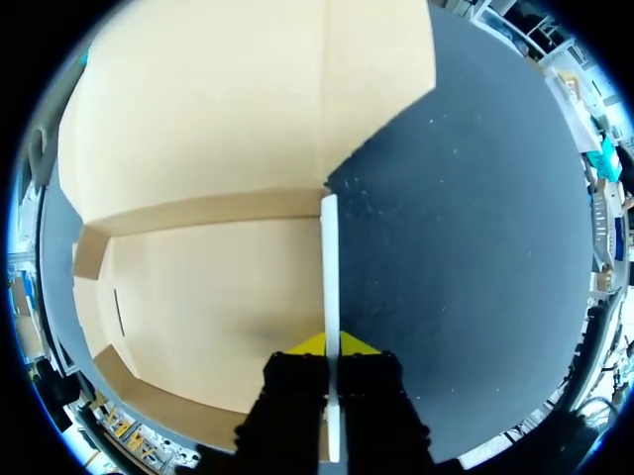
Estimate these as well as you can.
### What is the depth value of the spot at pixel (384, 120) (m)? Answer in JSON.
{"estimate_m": 0.109}

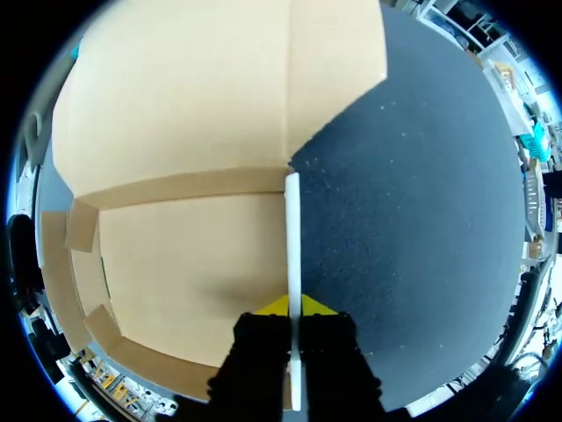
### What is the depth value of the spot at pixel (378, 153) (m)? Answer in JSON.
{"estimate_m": 0.111}

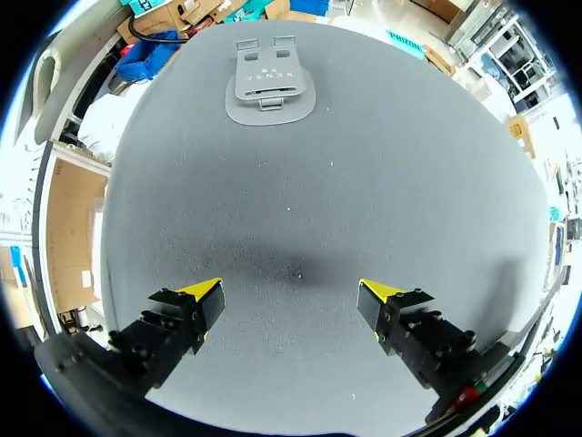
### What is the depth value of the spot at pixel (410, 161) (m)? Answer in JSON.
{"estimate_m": 0.149}

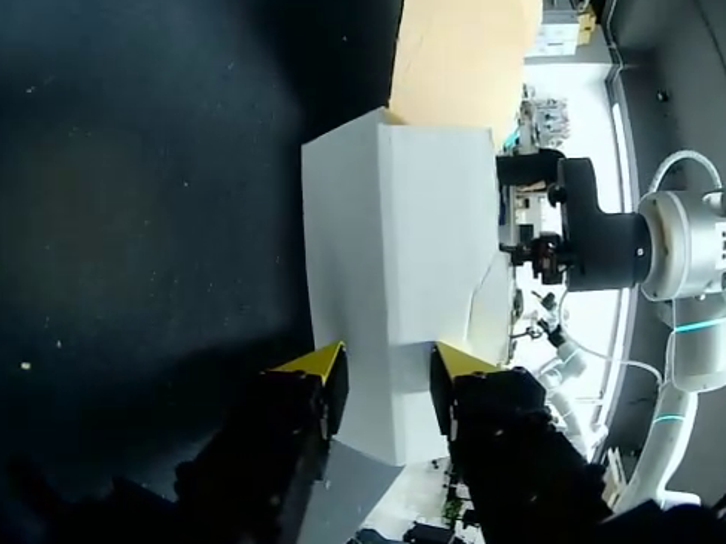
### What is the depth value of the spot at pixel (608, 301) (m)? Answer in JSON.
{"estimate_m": 3.644}

